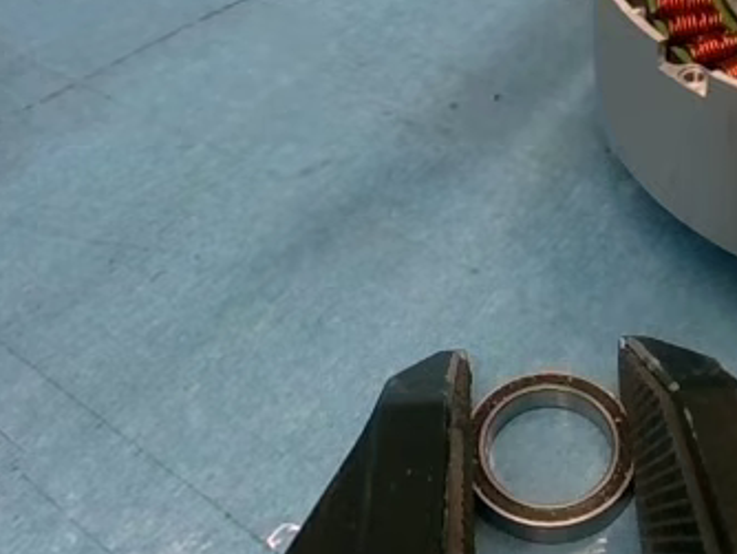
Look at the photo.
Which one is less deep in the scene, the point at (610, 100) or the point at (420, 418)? the point at (420, 418)
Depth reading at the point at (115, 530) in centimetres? 11cm
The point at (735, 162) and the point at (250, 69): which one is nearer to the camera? the point at (735, 162)
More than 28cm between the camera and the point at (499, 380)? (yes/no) no
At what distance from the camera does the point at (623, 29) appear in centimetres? 11cm
